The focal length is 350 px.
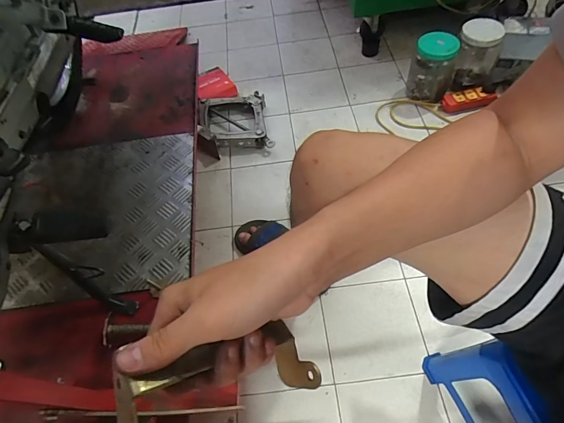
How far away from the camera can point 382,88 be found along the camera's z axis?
115.3cm

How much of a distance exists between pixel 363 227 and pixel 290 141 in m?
0.83

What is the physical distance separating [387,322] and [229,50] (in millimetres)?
1112

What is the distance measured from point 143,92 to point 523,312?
922mm

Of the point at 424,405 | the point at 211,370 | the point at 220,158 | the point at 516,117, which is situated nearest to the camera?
the point at 211,370

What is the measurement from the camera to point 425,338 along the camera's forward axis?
0.73 meters

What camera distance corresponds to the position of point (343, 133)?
1.211 ft

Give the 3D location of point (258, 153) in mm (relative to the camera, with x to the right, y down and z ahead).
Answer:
(-68, -172, 1031)

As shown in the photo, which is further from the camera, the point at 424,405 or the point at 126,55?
the point at 126,55

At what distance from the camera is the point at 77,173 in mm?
793

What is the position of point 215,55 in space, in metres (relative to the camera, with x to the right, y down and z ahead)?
(-0.259, -0.607, 1.363)

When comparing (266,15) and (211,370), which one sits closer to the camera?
(211,370)

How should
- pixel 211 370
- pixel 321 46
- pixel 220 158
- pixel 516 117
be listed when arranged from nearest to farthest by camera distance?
pixel 211 370 → pixel 516 117 → pixel 220 158 → pixel 321 46

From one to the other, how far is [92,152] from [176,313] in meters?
0.74

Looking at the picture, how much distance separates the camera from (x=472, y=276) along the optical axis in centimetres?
37.1

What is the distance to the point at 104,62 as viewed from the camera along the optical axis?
1.00 meters

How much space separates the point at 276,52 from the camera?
1294 millimetres

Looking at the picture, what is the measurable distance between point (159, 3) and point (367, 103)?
980 mm

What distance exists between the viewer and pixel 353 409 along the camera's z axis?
26.84 inches

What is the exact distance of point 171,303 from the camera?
221 millimetres

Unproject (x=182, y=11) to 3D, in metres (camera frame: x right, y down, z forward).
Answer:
(-0.412, -0.829, 1.450)

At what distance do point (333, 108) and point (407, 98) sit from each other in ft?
0.76

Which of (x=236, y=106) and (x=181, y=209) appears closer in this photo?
(x=181, y=209)
